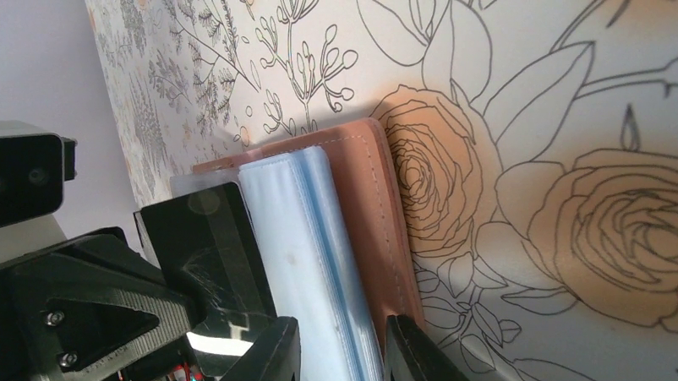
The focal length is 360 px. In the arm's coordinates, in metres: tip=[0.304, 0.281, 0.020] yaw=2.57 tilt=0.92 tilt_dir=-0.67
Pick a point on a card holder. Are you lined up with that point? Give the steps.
Card holder: at (285, 181)
Going straight down, the gripper lands at: (357, 330)
Error right in the image ~ -0.025 m
Error up in the image ~ 0.036 m
Image right, in the arm's axes = (cos(yaw), sin(yaw)) = (cos(2.57), sin(2.57)) = (-0.841, 0.541)
Image up, in the arm's axes = (-sin(yaw), cos(yaw)) = (-0.541, -0.841)
Move = error right * image right + error up * image up = -0.025 * (-0.841, 0.541) + 0.036 * (-0.541, -0.841) = (0.002, -0.044) m
Target = tip + move = (0.304, 0.281) + (0.002, -0.044) = (0.306, 0.237) m
Length of the move = sqrt(0.002**2 + (-0.044)**2) = 0.044 m
Lined up (within 0.02 m)? 0.044 >= 0.02, so no
